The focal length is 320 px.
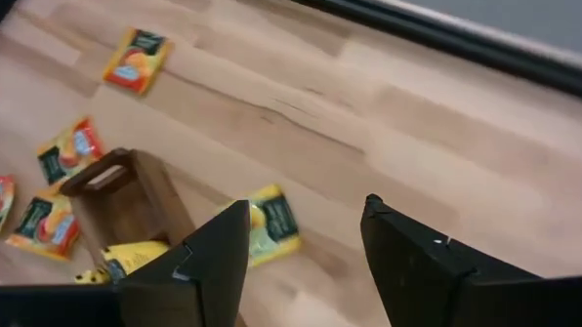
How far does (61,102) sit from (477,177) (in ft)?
1.542

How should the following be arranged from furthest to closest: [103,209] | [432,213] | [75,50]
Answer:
[75,50]
[103,209]
[432,213]

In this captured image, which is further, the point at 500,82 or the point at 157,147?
the point at 157,147

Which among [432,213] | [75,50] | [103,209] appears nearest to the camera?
[432,213]

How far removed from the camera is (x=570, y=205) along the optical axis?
0.911 feet

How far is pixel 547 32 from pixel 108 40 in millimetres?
484

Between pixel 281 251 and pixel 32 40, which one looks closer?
pixel 281 251

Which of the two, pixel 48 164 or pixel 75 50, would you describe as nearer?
pixel 48 164

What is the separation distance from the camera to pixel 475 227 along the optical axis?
28.5cm

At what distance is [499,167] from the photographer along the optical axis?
0.293 meters

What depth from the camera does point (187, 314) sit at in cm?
5.1

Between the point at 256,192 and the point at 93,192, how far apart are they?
0.163 m

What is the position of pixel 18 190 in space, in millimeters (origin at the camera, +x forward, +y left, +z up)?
(359, 320, -32)

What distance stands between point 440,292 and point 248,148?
11.02 inches

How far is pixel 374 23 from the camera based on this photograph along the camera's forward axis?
33.9cm

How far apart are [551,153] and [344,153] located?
182 mm

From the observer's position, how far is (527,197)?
0.284m

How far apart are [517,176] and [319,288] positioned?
0.669 ft

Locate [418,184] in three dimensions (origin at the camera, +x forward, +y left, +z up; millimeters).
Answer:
(300, -118, -20)

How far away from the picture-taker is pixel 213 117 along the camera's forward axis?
1.137 feet

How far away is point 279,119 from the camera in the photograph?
1.099 feet

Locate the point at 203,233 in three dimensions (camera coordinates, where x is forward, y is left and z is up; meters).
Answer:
(0.078, 0.022, -0.017)

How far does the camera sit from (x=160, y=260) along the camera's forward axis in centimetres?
6.5
